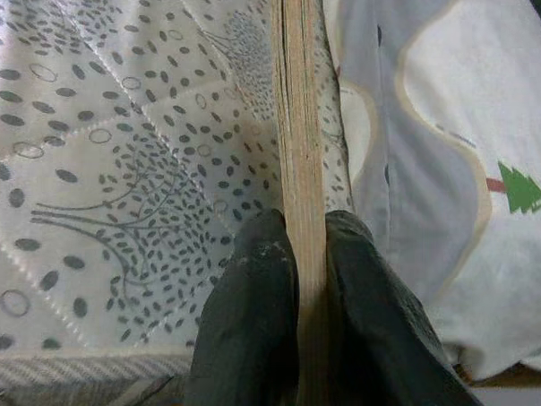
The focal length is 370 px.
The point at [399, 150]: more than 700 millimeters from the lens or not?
No.
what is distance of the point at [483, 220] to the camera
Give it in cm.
25.6
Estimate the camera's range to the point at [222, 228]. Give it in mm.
204
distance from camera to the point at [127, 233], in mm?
167
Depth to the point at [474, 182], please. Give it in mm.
266
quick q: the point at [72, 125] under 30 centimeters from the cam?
Yes.
